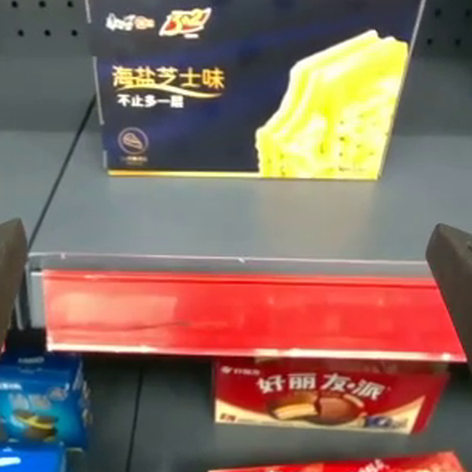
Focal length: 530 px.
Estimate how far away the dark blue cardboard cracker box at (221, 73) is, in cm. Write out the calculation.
Real size: about 16.8 cm
Edges: (95, 71), (404, 76)
Apparent size = sqrt((404 - 95)^2 + (76 - 71)^2) = 309 px
Depth = focal length * real size / apparent size = 530 * 16.8 / 309 = 28.8 cm
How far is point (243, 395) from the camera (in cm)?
64.8
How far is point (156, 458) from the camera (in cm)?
64.4
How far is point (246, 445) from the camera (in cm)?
65.5
